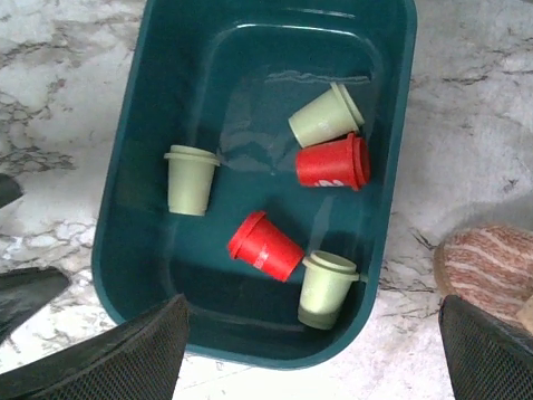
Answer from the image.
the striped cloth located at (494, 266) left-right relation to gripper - Right.
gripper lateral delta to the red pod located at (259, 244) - 32 mm to the left.
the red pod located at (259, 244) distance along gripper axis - 98 mm.
